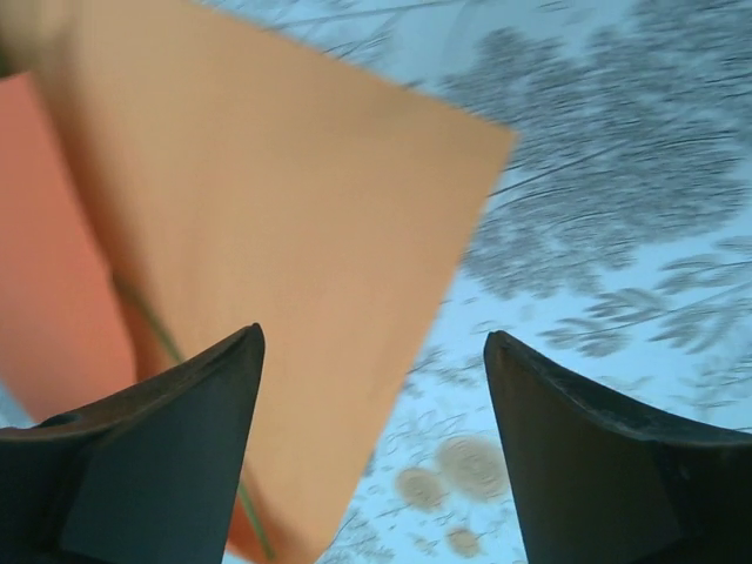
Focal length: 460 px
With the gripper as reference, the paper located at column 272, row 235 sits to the left.
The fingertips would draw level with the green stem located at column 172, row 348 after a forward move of 96 mm.
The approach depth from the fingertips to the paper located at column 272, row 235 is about 102 mm.
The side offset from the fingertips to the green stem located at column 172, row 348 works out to 149 mm left.
